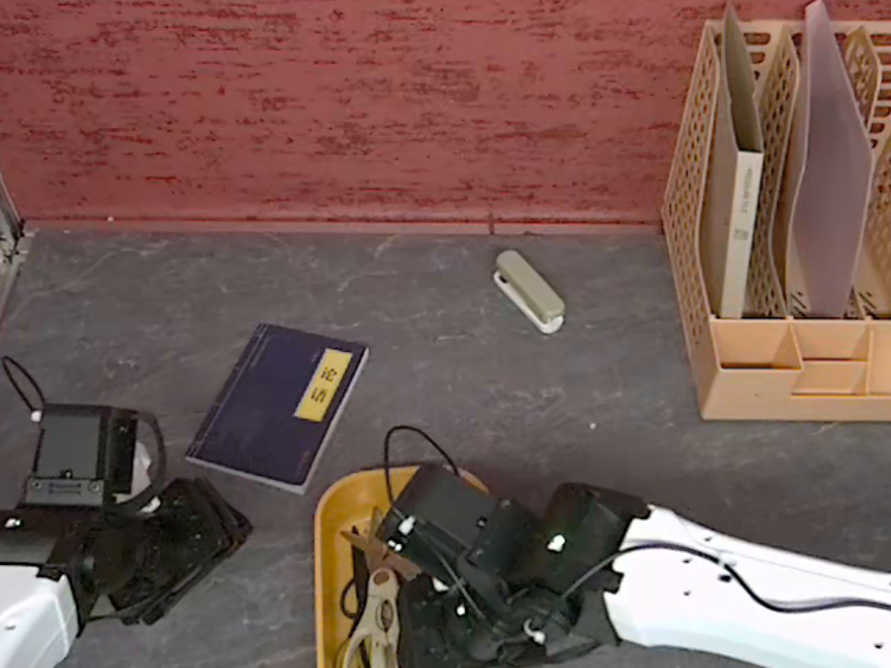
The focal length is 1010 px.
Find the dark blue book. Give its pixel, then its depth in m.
(270, 422), 1.046 m
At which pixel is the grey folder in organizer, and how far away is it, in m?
(833, 196), 1.076 m
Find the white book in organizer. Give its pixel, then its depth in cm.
(739, 150), 88.0 cm
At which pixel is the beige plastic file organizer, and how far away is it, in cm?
(833, 201), 107.4 cm
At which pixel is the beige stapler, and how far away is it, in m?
(515, 277), 1.148 m
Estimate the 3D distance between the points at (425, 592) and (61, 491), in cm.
24.3
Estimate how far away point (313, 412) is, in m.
1.050
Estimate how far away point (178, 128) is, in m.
1.161
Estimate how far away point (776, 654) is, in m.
0.506
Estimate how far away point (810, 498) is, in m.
1.013
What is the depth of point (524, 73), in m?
1.101
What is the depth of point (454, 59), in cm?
108.4
